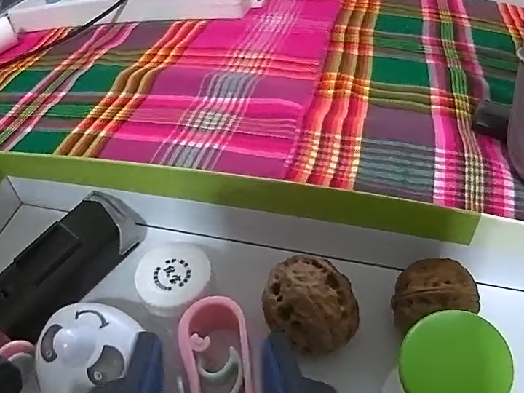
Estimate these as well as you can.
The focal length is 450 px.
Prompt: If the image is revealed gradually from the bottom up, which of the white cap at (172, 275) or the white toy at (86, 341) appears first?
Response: the white toy

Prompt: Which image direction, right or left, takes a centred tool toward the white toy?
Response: left

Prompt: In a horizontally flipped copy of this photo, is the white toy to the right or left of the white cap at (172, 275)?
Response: right

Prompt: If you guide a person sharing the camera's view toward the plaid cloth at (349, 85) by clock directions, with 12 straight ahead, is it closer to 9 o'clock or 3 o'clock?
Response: 3 o'clock

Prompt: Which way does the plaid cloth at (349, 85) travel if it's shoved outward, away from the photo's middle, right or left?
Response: right

